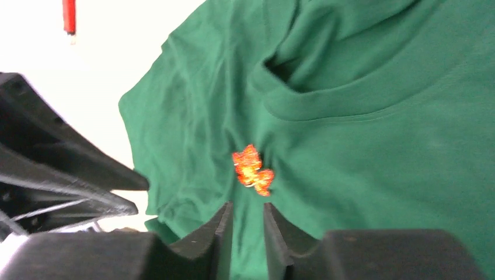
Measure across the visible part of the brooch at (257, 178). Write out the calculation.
Physical size ≈ 4.7 cm
Opposite edges: (238, 152), (270, 195)
Size in pixels = √((270 - 238)² + (195 - 152)²) = 54 px
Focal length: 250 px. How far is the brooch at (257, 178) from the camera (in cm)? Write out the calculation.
Distance from the camera = focal length · physical size / size in pixels = 250 · 4.7 / 54 = 21.8 cm
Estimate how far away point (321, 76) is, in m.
0.171
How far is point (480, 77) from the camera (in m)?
0.118
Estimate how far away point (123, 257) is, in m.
0.031
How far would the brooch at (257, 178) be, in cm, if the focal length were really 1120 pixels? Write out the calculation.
Distance from the camera = focal length · physical size / size in pixels = 1120 · 4.7 / 54 = 97.5 cm
